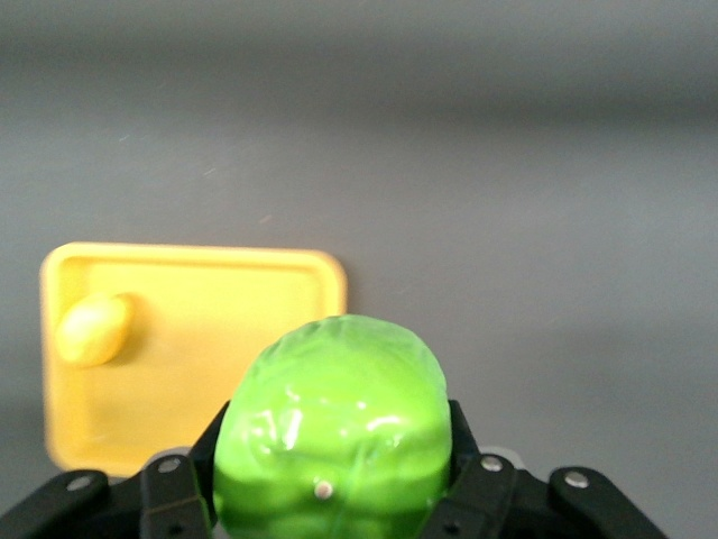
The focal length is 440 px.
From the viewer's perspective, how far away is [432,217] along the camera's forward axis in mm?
467

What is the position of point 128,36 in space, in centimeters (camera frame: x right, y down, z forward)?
(-25.4, -25.5, 46.7)

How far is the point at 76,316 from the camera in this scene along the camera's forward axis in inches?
17.61

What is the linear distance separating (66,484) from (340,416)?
6.7cm

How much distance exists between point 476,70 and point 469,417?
1.230 feet

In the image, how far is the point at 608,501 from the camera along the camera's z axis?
95 mm

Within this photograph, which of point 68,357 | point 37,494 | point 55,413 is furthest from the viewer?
point 55,413

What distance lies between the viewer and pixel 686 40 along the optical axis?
43.7 cm

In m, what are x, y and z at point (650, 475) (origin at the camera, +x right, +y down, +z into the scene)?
(0.322, 0.228, 0.480)

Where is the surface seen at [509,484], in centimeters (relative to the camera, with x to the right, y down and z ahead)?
(3.6, 5.1, 10.4)

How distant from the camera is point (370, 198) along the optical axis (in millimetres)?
469

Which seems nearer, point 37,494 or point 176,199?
point 37,494

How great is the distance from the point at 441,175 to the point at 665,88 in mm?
244

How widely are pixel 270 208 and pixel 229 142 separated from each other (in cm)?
8.5

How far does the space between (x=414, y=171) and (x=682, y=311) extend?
1.066 feet

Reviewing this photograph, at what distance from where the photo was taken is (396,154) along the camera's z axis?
1.519 feet

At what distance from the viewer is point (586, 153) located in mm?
452

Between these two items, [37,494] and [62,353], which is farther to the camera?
[62,353]

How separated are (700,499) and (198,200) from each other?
2.130ft

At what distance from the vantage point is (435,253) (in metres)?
0.47

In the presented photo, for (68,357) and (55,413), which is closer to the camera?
(68,357)

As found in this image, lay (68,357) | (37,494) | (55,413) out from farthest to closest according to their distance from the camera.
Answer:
1. (55,413)
2. (68,357)
3. (37,494)

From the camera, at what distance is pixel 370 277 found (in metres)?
0.48
